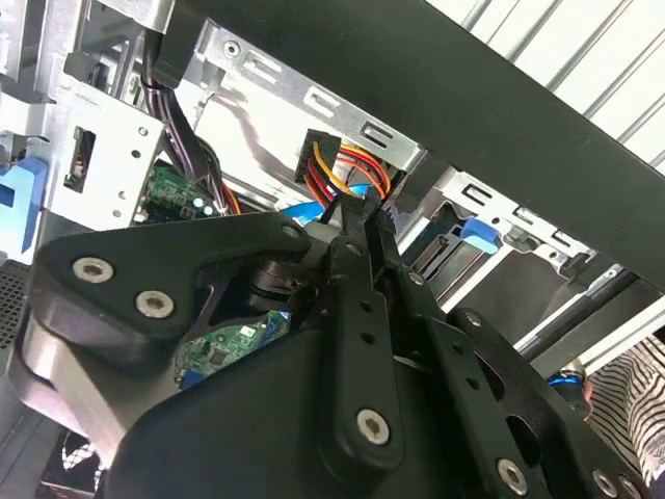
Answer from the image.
distance camera to point [609, 311] (cm) = 18.8
point [575, 320] depth (from camera) (cm) = 19.5
camera-to-point [220, 355] distance (cm) = 44.3
camera range gap point [499, 44] over point [311, 48] (cm) = 16.0
point [69, 451] z distance from camera (cm) = 34.0
point [52, 25] camera range (cm) = 13.3
